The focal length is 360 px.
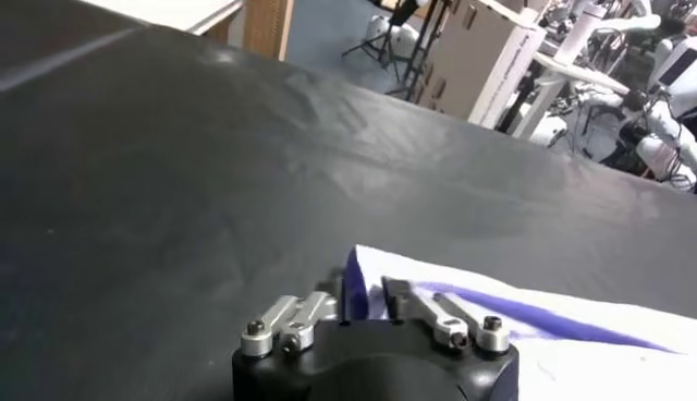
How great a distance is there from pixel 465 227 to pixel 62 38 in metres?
0.49

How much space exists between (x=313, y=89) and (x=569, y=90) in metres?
2.16

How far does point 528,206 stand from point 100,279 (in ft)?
1.40

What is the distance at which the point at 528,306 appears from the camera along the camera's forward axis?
0.25 meters

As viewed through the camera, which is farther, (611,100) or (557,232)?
(611,100)

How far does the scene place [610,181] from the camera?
1.861ft

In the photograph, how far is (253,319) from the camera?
0.714 ft

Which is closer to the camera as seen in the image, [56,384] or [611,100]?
[56,384]

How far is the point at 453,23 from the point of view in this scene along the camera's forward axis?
1608 millimetres

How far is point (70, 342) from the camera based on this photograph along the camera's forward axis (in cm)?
17.9

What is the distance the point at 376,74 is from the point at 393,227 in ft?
9.72

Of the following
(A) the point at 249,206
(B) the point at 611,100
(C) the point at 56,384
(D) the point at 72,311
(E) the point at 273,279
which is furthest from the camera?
(B) the point at 611,100

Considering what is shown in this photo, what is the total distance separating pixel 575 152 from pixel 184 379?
3.54 meters

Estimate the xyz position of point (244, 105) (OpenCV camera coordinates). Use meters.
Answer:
(-0.120, -0.110, 0.409)

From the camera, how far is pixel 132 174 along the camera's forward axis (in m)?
0.28

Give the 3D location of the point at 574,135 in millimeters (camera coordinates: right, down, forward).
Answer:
(2124, -621, 3348)

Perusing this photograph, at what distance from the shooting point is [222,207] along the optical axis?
0.924 ft

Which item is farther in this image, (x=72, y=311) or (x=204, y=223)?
(x=204, y=223)

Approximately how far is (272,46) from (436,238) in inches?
34.04

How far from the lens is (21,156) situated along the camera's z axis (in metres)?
0.26

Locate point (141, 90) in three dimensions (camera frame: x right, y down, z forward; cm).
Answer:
(-21.7, -11.5, 37.1)

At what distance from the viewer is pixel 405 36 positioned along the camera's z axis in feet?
11.28

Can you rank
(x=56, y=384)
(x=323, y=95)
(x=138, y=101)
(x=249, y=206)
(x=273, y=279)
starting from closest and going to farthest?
(x=56, y=384) → (x=273, y=279) → (x=249, y=206) → (x=138, y=101) → (x=323, y=95)
